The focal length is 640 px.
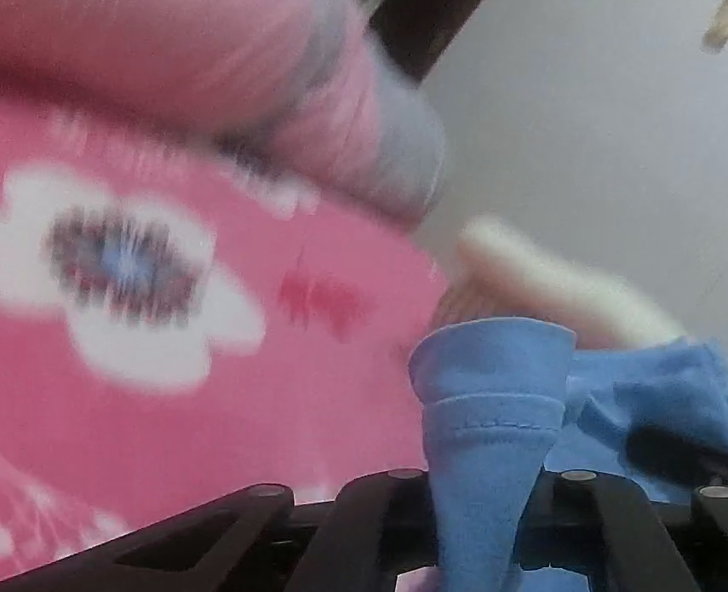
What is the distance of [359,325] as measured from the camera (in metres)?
0.60

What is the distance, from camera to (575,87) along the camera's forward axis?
1674mm

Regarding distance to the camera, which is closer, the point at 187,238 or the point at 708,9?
the point at 187,238

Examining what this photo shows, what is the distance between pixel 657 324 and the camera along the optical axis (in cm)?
47.2

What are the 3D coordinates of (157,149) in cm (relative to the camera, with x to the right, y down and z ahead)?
(-22.3, -15.2, 64.4)

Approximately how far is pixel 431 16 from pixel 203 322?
207.5cm

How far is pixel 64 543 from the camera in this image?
21.8cm

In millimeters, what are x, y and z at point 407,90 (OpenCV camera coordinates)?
(67, -356, 1075)

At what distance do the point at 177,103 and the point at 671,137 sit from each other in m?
1.28

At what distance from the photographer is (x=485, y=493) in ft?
0.34

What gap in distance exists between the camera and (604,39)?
1634mm

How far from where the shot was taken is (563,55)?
1.72m

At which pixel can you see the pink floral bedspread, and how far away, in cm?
[65,416], 28.1 cm

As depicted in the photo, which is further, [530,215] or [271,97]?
[530,215]

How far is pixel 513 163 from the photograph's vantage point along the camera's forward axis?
1767 millimetres

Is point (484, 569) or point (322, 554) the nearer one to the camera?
point (322, 554)

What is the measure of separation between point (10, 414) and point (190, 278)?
0.751 feet

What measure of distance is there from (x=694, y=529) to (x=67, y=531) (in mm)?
228
